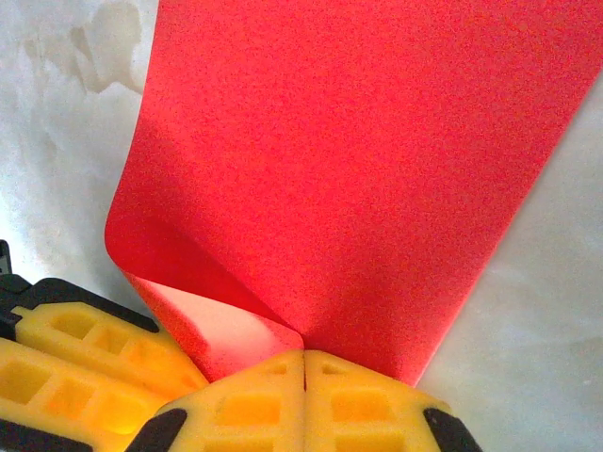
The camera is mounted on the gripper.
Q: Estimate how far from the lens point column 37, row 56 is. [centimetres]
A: That's 14.1 cm.
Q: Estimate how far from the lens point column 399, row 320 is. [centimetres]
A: That's 7.7 cm.
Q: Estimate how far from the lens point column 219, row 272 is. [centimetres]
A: That's 10.5 cm.
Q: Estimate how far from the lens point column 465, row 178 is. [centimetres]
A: That's 6.5 cm.
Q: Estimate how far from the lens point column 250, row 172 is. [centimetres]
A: That's 9.3 cm.
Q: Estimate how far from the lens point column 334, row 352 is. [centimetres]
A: That's 8.8 cm.
